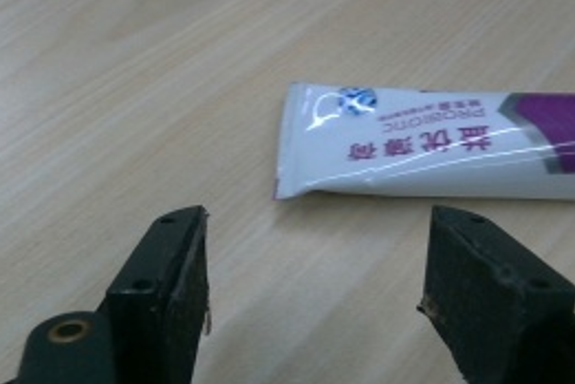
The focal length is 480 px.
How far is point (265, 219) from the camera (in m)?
0.143
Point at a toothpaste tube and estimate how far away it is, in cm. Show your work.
Position in the image: (371, 140)
Edge pixels: (511, 196), (512, 92)
Size in the image = sqrt((512 - 511)^2 + (196 - 92)^2) = 104 px
Physical size: about 3.0 cm
Depth = focal length * physical size / size in the image = 480 * 3.0 / 104 = 13.8 cm
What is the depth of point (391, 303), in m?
0.128
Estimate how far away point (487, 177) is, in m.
0.131
